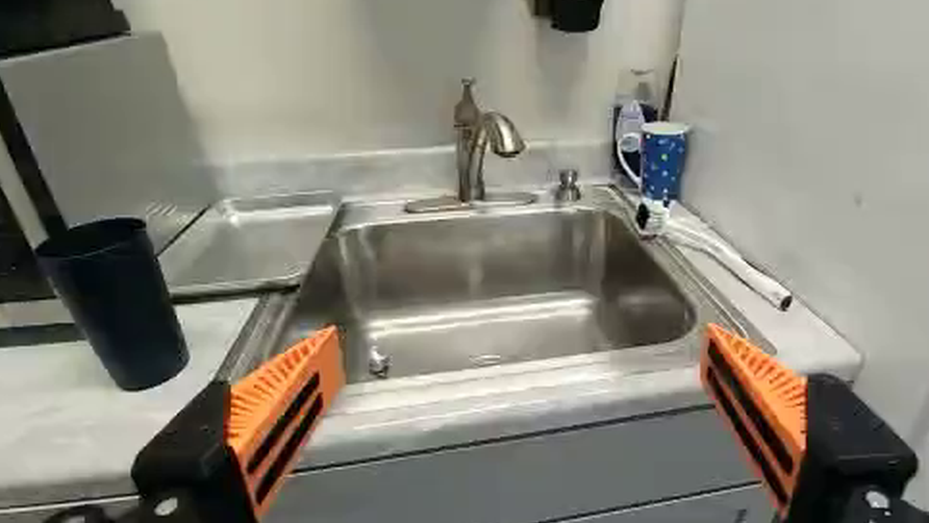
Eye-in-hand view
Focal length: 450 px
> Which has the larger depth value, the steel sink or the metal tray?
steel sink
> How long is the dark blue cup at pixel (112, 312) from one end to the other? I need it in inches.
6.9
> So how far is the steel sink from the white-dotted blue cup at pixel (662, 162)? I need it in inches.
15.2
